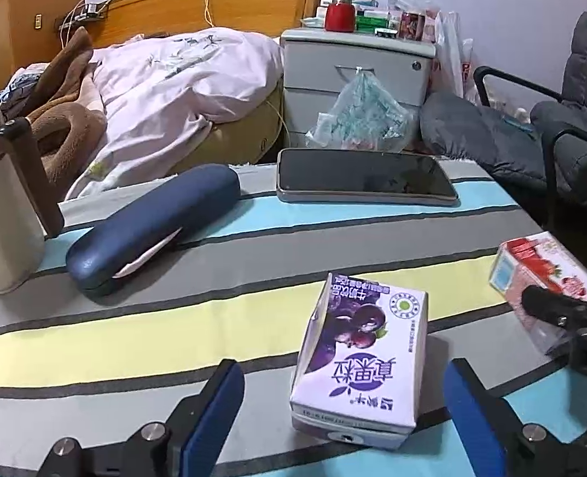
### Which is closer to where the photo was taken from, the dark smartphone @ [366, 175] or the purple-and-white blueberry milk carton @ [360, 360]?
the purple-and-white blueberry milk carton

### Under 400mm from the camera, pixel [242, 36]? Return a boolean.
false

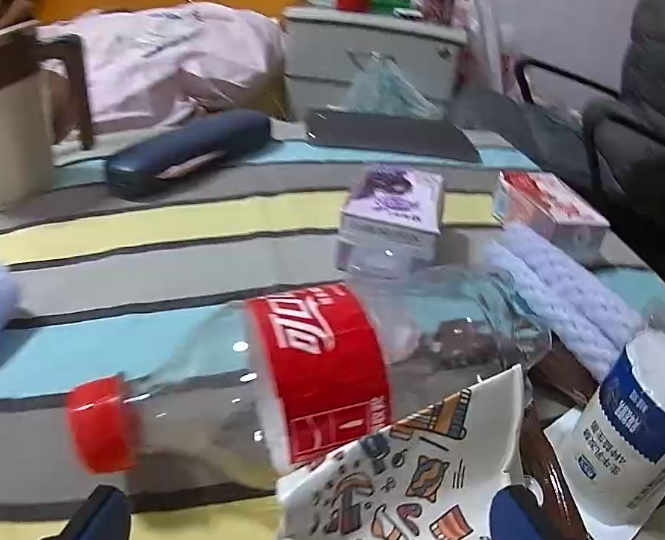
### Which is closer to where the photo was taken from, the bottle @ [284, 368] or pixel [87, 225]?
the bottle @ [284, 368]

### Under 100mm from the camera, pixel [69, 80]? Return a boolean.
false

